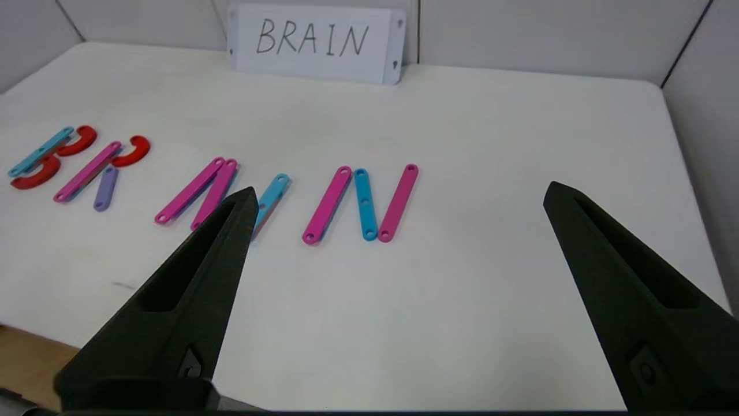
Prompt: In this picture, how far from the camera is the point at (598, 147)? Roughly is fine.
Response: 51 cm

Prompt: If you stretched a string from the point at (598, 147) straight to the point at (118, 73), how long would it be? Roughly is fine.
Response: 89 cm

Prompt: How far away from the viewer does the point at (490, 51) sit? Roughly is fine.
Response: 62 cm

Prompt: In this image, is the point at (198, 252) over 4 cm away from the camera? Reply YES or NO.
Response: YES

